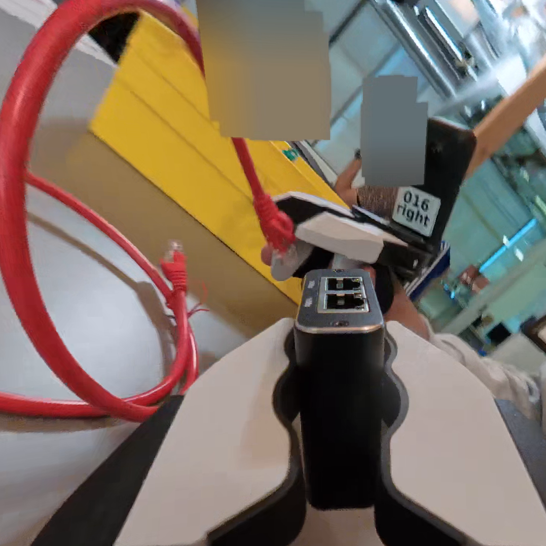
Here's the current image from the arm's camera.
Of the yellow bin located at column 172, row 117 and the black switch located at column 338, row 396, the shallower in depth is the black switch.
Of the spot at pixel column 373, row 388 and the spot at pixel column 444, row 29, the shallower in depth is the spot at pixel column 373, row 388.
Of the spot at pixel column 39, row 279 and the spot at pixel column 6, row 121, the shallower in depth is the spot at pixel column 6, row 121.
